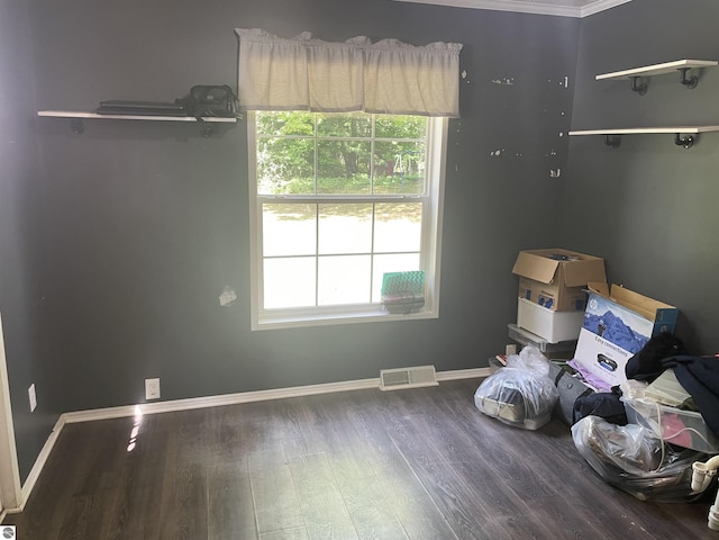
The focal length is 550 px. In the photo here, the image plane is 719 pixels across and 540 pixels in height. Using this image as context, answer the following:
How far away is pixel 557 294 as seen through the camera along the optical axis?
3354 mm

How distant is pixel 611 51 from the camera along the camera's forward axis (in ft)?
10.8

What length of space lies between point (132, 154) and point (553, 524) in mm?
2748

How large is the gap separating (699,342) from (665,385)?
1.36 feet

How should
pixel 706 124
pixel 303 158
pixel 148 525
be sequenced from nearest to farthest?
pixel 148 525, pixel 706 124, pixel 303 158

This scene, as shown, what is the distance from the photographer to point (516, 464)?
2.78 meters

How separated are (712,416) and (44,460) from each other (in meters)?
3.08

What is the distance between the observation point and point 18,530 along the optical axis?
2.21 metres

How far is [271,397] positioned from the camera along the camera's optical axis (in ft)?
11.3

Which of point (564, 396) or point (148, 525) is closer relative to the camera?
point (148, 525)

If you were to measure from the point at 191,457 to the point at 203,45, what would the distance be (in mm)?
2165

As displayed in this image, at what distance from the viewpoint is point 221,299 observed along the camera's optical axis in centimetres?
324

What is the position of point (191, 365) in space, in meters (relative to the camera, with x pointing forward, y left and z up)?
(3.28, 1.01, -0.57)

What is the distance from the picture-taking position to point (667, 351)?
272 cm

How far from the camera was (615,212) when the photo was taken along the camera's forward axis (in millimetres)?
3320

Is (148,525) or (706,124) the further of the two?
(706,124)

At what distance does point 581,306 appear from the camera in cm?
343

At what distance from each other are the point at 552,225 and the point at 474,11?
4.86ft

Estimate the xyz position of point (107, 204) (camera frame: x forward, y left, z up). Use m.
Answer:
(2.96, 1.37, 0.36)

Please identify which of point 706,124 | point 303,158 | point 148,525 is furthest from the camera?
point 303,158

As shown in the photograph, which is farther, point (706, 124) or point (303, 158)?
point (303, 158)

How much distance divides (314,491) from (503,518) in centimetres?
85

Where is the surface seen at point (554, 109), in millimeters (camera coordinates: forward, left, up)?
(3598, -1287, 1057)
